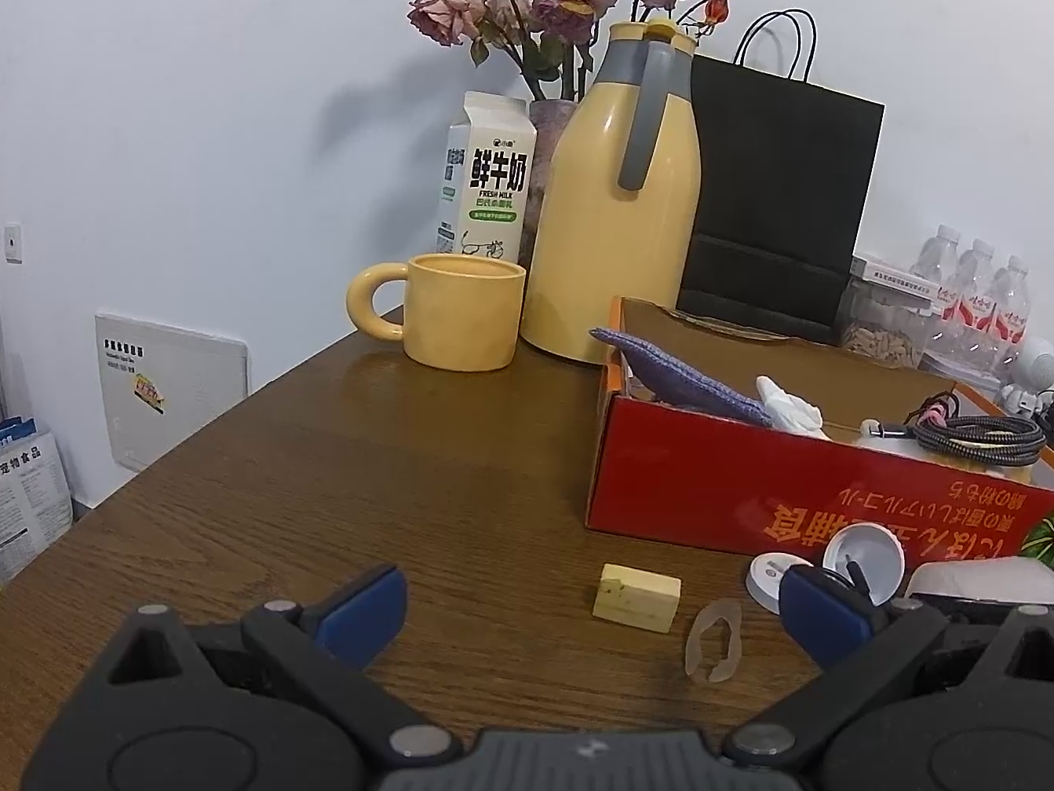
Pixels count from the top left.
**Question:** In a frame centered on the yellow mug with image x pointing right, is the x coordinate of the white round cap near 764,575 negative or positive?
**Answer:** positive

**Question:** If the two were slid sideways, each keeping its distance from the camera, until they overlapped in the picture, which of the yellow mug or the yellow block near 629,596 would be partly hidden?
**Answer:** the yellow mug

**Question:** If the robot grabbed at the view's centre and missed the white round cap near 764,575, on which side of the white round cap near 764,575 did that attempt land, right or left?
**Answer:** left

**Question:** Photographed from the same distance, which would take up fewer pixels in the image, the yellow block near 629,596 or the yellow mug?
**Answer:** the yellow block

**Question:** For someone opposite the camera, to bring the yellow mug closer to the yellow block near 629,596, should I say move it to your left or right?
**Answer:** left

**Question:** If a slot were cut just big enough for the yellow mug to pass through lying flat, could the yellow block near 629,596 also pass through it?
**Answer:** yes

